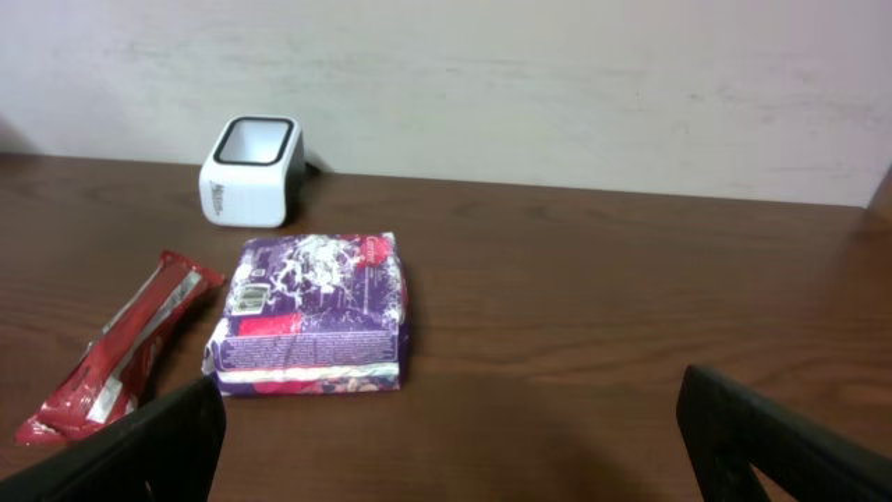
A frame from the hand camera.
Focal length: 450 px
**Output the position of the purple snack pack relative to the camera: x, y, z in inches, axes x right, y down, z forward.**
[-3.1, 2.0, 10.6]

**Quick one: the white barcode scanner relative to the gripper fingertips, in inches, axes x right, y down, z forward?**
[-7.5, -4.5, 14.2]

